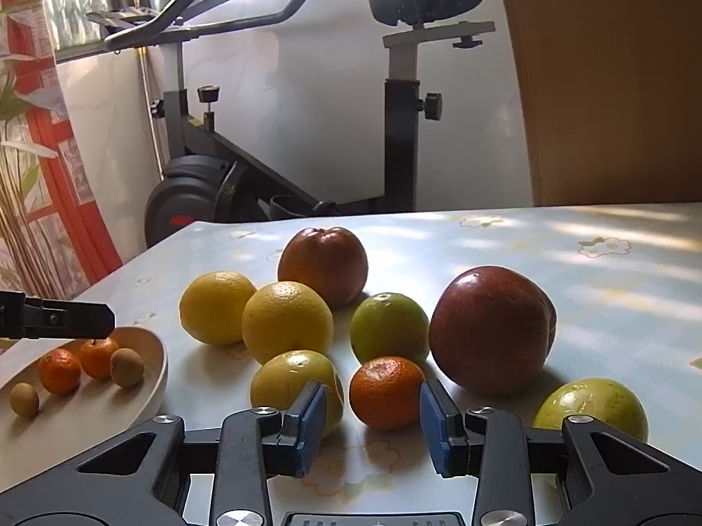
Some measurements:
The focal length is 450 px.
> gripper aperture needed for the large red-brown apple at pixel column 491, row 322? Reply in plain English.
Around 5.9 centimetres, I'd say.
> What's the z-distance of the large red-brown apple at pixel column 491, row 322 from the camera? Reply in plain English.
The depth is 19.8 centimetres.
